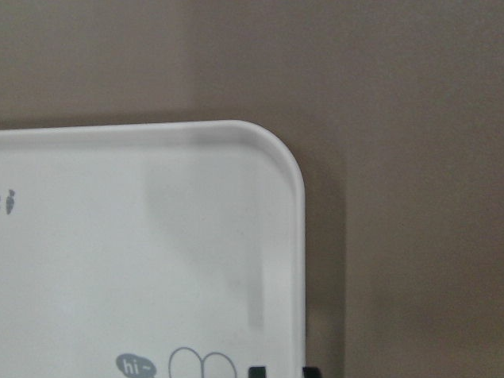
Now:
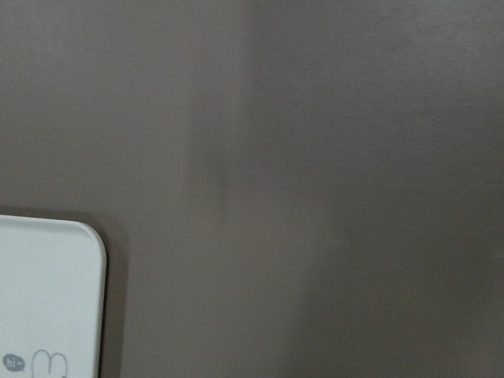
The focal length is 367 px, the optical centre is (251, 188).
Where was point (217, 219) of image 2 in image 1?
out of view
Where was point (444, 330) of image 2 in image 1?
out of view
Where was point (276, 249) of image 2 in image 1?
out of view
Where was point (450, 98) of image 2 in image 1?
out of view
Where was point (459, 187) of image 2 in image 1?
out of view
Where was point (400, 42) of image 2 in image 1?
out of view
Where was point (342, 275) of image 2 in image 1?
out of view
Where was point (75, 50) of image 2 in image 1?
out of view
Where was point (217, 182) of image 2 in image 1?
out of view
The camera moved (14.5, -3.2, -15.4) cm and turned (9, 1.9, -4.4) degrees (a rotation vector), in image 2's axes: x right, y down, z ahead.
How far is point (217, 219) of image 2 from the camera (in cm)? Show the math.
Match in image 1: out of view, so can't triangulate
Depth by eye ≈ 29.9 cm
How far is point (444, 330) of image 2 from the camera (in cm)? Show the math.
Match in image 1: out of view, so can't triangulate
Depth by eye ≈ 23.9 cm
